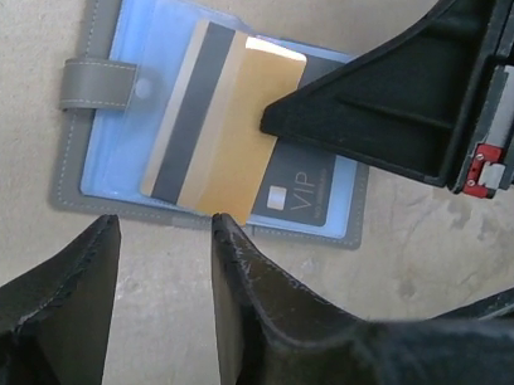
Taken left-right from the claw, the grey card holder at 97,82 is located 3 cm left.
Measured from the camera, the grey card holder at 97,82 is 22 cm away.
